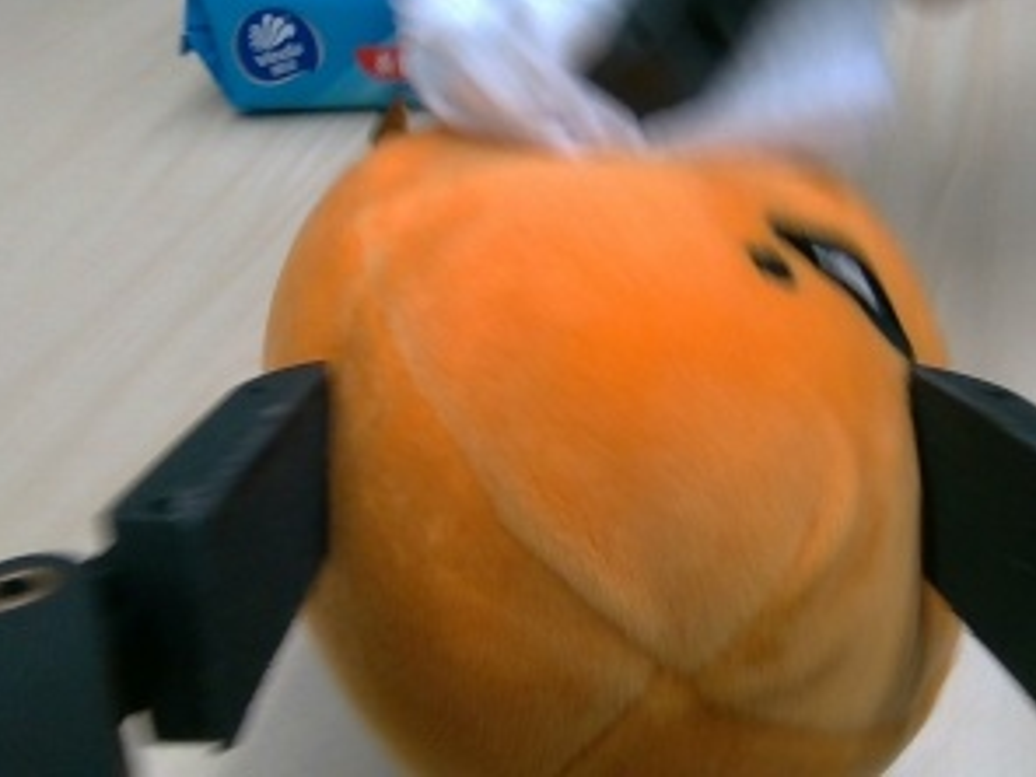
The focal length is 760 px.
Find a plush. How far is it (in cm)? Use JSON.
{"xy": [624, 596], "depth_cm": 7.0}
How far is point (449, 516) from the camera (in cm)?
7.6
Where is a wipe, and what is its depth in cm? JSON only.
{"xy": [505, 29], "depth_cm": 10.7}
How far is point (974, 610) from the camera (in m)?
0.076
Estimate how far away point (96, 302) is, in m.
0.251
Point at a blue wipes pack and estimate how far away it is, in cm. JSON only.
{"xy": [292, 29], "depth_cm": 29.0}
